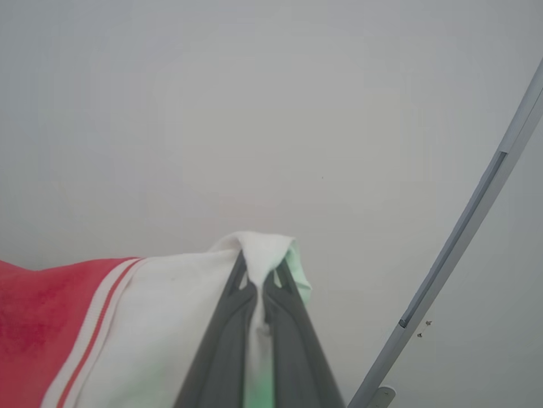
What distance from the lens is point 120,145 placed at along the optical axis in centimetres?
51.2

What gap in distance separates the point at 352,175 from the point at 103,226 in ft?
1.714

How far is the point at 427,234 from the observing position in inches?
18.35

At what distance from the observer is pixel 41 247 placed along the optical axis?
25.44 inches

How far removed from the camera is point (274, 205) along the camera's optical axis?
1.639 ft

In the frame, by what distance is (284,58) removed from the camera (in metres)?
0.419

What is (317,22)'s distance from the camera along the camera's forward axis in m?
0.398

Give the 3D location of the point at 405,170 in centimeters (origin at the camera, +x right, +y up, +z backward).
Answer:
(20.5, 5.1, -44.1)

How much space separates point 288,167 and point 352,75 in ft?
0.545

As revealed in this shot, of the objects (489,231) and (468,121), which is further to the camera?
(489,231)

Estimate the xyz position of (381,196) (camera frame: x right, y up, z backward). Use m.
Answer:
(0.176, 0.011, -0.460)

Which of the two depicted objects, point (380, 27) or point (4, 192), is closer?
point (380, 27)

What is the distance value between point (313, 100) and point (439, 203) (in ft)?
0.828

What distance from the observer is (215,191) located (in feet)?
1.676

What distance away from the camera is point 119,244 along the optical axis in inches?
23.50

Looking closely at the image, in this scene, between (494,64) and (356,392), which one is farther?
(356,392)

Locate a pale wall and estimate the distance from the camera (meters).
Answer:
[232, 113], 0.459 meters

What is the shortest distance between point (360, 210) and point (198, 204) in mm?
291
